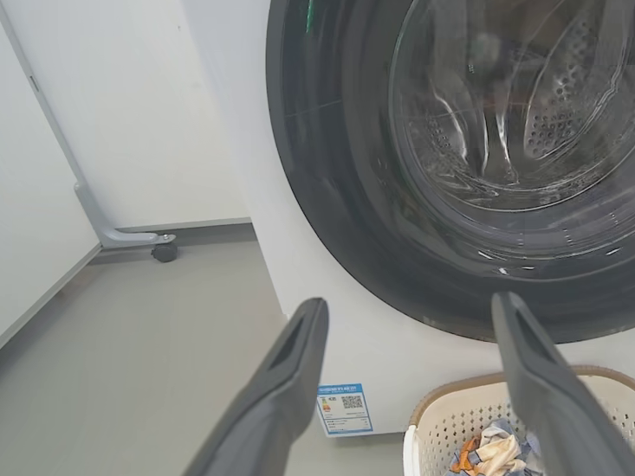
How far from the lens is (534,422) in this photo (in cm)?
7.4

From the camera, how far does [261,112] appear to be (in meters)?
0.370

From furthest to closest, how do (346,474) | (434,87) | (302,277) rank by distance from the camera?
(346,474), (302,277), (434,87)

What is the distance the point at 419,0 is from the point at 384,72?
0.196 ft

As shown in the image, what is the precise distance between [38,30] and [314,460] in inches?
39.67

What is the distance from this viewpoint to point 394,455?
57.1cm

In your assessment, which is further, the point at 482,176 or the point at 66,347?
the point at 66,347

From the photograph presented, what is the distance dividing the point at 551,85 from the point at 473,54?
81 millimetres

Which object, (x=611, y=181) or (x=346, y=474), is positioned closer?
(x=611, y=181)

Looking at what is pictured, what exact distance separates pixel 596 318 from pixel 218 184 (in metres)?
0.930

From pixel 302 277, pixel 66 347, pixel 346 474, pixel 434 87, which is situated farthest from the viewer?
pixel 66 347

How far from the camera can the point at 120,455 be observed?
681 mm

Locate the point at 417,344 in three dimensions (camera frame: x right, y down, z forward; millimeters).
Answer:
(116, 124, 477)

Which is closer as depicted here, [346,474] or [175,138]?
[346,474]

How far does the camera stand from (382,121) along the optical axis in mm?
375

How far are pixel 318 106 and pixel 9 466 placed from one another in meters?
0.743

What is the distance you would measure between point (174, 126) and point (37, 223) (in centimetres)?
35.8

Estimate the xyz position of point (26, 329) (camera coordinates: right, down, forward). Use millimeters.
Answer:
(-630, 203, 1034)

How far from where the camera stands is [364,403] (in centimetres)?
54.1

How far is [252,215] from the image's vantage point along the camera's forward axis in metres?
0.426

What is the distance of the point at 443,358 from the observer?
482 millimetres

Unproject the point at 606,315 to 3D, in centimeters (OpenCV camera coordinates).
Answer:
(28.7, 7.7, 37.4)

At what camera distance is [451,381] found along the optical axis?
500mm
